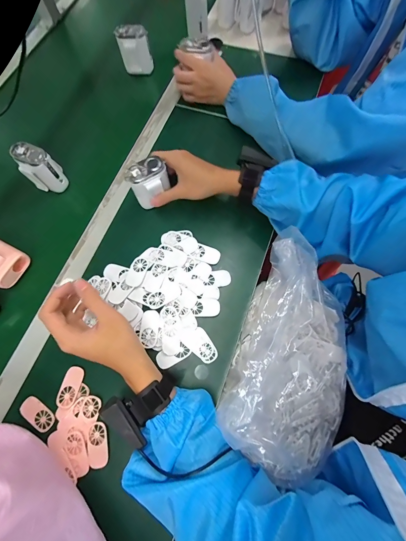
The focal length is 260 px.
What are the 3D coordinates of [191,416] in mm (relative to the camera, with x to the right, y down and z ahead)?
(-14, 181, 318)

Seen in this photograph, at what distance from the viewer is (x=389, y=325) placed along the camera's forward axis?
0.287m

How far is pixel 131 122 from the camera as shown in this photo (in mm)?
825

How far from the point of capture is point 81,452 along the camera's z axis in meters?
0.369

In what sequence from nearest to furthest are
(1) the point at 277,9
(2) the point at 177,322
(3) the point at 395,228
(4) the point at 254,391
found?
(4) the point at 254,391 → (3) the point at 395,228 → (2) the point at 177,322 → (1) the point at 277,9

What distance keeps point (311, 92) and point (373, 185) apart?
1.396 ft

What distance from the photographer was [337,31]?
0.536m

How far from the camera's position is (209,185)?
0.440 metres

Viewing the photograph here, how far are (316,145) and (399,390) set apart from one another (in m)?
0.389

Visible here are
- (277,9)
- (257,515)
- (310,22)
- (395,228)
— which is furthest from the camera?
(277,9)

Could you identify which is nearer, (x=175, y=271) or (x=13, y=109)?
(x=175, y=271)

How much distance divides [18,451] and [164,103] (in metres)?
0.661

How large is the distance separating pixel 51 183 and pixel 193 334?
0.403 meters

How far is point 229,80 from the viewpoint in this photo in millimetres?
550

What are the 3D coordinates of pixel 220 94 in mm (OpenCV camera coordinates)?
(38, -383, 560)

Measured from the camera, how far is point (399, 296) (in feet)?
0.873

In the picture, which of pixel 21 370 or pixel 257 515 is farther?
pixel 21 370

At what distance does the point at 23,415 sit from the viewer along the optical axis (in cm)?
38.6

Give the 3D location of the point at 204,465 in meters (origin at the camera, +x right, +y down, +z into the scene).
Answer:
(0.002, 0.235, 0.308)

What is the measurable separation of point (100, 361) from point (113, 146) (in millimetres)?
765

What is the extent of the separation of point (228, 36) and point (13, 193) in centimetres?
77.8

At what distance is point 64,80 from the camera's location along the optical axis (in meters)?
0.809

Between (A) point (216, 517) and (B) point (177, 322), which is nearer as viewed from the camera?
(A) point (216, 517)
